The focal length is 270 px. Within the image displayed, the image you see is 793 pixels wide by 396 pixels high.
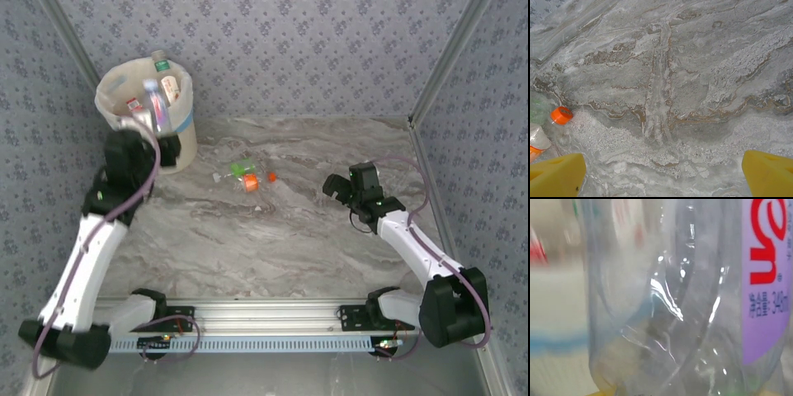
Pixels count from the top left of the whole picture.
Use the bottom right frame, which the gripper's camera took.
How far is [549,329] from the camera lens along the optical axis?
25.0cm

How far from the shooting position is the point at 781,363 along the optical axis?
514 mm

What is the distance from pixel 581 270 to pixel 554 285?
0.079 feet

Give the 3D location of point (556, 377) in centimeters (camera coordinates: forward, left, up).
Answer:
(34.3, 13.2, -10.2)

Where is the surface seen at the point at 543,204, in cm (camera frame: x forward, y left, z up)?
(40.7, 17.2, 13.6)

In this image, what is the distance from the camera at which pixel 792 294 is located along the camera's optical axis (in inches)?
25.78

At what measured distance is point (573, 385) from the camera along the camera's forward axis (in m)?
0.365

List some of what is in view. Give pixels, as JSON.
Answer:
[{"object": "purple label", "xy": [766, 325]}]

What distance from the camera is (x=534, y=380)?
35.6cm

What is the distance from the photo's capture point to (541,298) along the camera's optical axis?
0.728 feet

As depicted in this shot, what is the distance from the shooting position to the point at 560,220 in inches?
16.68

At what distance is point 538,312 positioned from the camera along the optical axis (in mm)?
232
